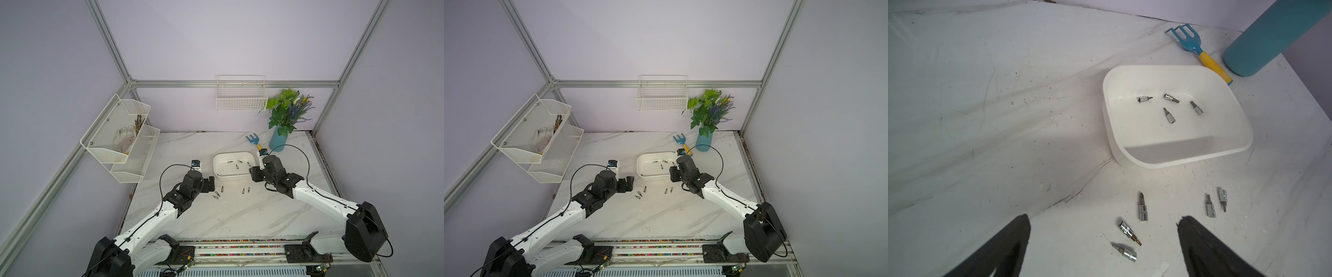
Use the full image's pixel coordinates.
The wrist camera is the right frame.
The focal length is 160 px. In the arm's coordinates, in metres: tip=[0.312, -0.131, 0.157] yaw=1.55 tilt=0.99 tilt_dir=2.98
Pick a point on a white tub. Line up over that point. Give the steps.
White tub: at (1187, 159)
Going straight down, the gripper lands at: (1086, 226)
Gap right in the picture ≈ 0.125 m
Gap up in the picture ≈ 0.074 m
Picture right, in the arm's axes = (cos(yaw), sin(yaw)) = (cos(1.55), sin(1.55)) = (0.021, 1.000)
Picture up, in the arm's axes = (-sin(yaw), cos(yaw)) = (-1.000, 0.021)
Move = gap right × picture right + gap up × picture up = 0.125 × (0.021, 1.000) + 0.074 × (-1.000, 0.021) = (-0.071, 0.127) m
Goal = tip + move = (0.312, -0.131) + (-0.071, 0.127) = (0.241, -0.004) m
Distance to move = √((-0.071)² + 0.127²) = 0.145 m
Lined up before the move (within 0.02 m)? 0.145 ≥ 0.02, so no
